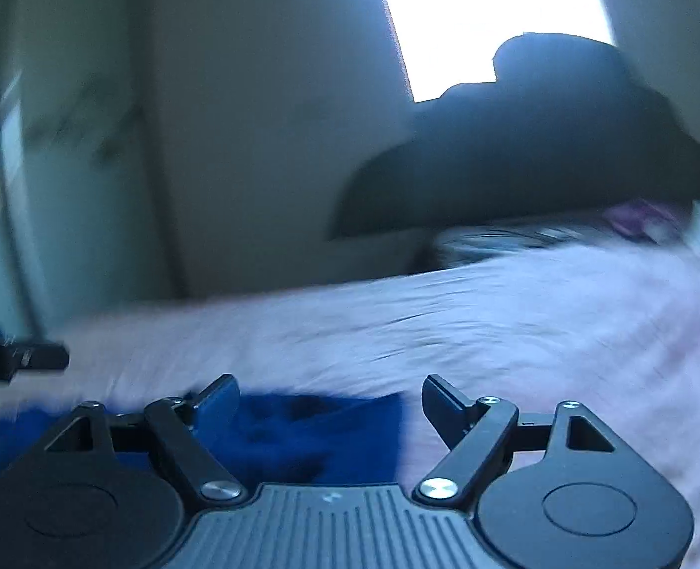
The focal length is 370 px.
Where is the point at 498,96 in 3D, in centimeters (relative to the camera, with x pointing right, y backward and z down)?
(58.7, -124.7, -73.6)

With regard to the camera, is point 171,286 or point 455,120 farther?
point 171,286

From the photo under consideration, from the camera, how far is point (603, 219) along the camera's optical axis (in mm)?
1109

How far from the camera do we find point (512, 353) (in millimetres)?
345

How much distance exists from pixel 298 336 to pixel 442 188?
3.564ft

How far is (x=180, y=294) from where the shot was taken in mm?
1642

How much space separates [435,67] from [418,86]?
118 millimetres

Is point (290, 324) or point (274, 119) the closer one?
point (290, 324)

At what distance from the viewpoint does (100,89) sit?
1112mm

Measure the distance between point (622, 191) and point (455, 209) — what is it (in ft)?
2.574

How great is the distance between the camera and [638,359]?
0.271 meters

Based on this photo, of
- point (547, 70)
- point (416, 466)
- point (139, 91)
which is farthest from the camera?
point (139, 91)

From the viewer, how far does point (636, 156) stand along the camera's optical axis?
1193 millimetres

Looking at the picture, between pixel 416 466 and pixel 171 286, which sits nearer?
pixel 416 466

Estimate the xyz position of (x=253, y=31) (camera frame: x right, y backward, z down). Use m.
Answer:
(-0.404, -1.308, -1.103)

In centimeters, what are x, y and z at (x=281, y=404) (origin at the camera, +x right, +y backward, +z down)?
(-6.2, -32.3, 10.9)

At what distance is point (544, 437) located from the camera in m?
0.085

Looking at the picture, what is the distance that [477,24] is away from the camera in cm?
123.7

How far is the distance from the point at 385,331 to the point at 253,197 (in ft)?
3.956

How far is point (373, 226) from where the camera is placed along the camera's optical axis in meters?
1.466

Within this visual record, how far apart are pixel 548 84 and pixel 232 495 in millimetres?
1641

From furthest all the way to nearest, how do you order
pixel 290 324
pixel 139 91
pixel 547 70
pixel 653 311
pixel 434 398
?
pixel 139 91
pixel 547 70
pixel 290 324
pixel 653 311
pixel 434 398

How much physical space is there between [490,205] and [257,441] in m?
1.346
